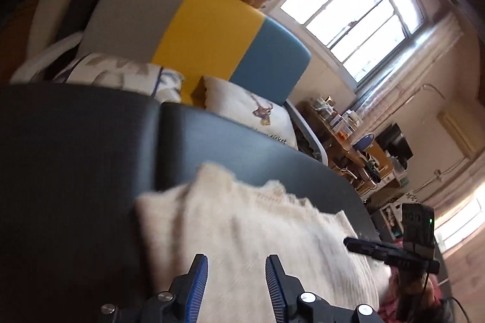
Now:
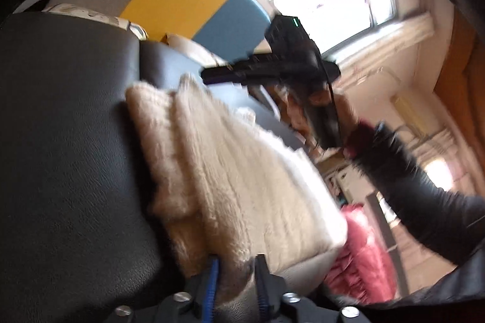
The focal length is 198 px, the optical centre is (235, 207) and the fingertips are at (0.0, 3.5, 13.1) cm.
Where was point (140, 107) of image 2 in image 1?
[145, 225]
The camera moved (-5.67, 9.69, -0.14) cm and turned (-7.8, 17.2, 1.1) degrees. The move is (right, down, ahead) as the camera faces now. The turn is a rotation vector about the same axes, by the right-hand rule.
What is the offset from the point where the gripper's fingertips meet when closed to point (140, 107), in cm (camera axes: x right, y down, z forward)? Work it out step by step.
In image 1: (145, 225)
Lens distortion: too large to triangulate
Depth by eye ≈ 14.6 cm
Right of the camera ≈ -8.6 cm
Down from the camera ≈ -9.0 cm
From the fingertips = (right, down, depth) − fingertips = (-8.6, -9.0, 14.6) − (0.0, 3.5, 13.1) = (-8.6, -12.5, 1.5) cm
Between the fingers? no
